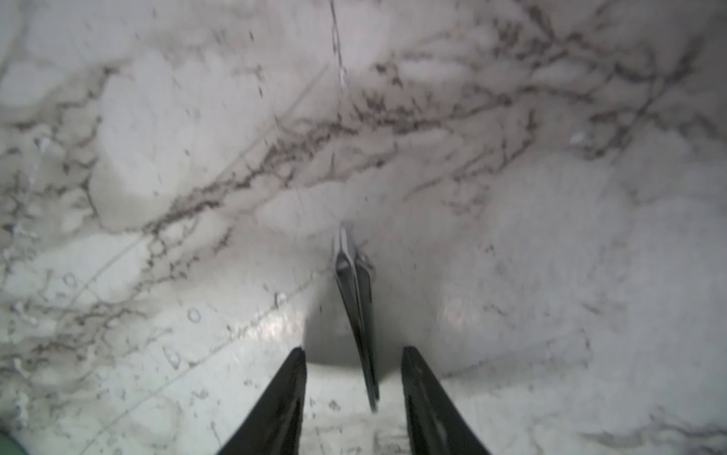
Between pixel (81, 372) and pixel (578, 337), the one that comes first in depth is pixel (578, 337).
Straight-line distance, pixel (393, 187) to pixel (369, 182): 0.8 cm.
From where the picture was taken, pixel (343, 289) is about 9.0 cm away.
